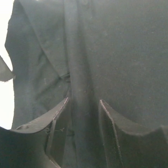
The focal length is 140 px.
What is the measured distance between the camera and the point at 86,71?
164 millimetres

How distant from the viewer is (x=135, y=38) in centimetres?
15.7

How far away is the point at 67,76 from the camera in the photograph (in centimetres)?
17.1

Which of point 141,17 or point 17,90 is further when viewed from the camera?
point 17,90

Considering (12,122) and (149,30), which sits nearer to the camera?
(149,30)

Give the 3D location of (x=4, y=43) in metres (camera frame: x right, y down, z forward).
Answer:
(-0.108, -0.055, 0.187)

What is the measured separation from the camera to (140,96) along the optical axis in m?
0.15

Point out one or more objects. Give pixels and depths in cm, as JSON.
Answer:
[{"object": "black cloth", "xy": [133, 52], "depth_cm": 15.6}]

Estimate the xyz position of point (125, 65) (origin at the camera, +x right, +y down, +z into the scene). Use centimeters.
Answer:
(4.7, -2.1, 15.6)

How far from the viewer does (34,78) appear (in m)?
0.18

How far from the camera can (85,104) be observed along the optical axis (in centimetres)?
15.7

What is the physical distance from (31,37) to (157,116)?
18.0 centimetres

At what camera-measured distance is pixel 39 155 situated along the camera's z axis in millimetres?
60

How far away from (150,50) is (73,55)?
0.09 meters

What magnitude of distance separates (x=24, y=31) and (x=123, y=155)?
0.619 feet

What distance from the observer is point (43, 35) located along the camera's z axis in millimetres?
181

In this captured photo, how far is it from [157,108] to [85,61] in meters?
0.09
